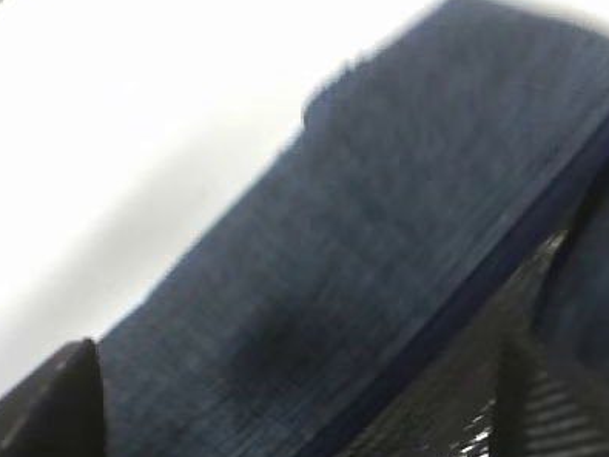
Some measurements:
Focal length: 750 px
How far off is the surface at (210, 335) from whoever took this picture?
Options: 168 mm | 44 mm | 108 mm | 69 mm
168 mm

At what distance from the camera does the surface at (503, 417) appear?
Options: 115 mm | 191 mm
115 mm

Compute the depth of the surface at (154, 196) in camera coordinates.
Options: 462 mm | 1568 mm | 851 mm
462 mm

